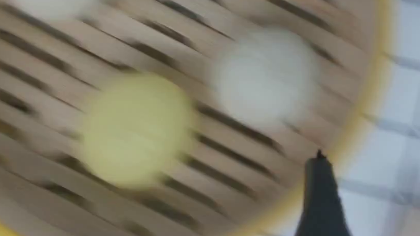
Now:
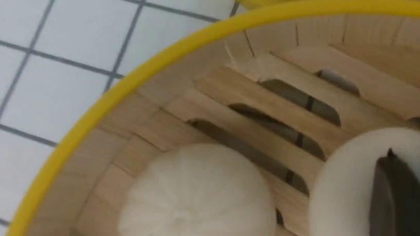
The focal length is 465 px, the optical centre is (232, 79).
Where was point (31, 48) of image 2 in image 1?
out of view
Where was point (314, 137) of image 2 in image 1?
out of view
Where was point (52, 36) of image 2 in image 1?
out of view
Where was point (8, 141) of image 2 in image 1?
out of view
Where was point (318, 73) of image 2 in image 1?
out of view
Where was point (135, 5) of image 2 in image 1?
out of view
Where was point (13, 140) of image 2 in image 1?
out of view
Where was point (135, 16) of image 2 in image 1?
out of view
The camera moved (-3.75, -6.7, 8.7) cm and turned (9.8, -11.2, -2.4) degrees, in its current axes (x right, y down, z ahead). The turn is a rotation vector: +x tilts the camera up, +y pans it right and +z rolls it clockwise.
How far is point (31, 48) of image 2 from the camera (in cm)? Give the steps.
In image 1: out of view, so can't triangulate
Depth: about 24.9 cm
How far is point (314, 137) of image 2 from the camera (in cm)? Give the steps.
In image 1: out of view, so can't triangulate
Depth: about 17.5 cm
